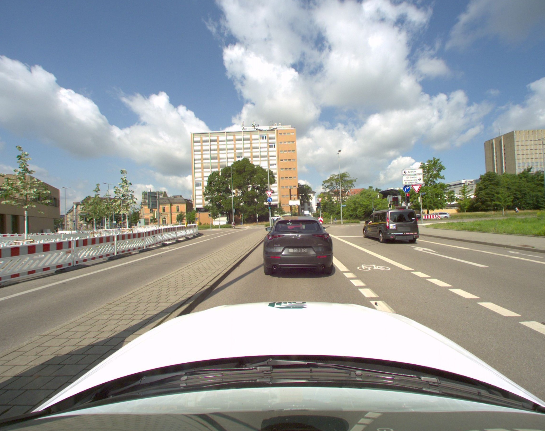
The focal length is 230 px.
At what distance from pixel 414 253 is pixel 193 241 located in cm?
1445

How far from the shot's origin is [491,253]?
8.09 m

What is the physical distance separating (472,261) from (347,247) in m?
4.72

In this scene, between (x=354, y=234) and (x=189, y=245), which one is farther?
(x=354, y=234)

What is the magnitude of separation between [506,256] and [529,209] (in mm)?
70588

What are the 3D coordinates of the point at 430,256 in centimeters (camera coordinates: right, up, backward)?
(549, -142, -777)

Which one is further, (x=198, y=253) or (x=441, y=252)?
(x=198, y=253)

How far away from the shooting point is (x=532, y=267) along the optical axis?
5918 millimetres

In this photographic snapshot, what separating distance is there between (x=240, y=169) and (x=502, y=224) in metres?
58.3

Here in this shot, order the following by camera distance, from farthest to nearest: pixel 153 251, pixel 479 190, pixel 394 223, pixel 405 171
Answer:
pixel 479 190
pixel 405 171
pixel 153 251
pixel 394 223

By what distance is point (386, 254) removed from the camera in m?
8.66

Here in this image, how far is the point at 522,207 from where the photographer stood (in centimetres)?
5986

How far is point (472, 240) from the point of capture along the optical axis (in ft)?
37.1

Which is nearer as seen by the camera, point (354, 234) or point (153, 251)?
point (153, 251)

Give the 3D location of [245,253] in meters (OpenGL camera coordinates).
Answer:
(-1.02, -1.43, -8.99)

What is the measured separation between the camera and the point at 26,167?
524 inches

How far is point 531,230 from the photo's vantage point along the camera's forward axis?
37.7ft

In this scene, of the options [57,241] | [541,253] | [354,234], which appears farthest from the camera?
[57,241]

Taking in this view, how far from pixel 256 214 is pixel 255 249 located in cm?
5752

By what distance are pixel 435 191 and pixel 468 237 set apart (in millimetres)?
50885

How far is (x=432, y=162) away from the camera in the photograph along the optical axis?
58.7 meters

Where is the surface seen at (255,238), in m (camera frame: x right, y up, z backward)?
(-1.08, -1.46, -14.67)

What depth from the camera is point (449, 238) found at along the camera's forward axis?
12993mm
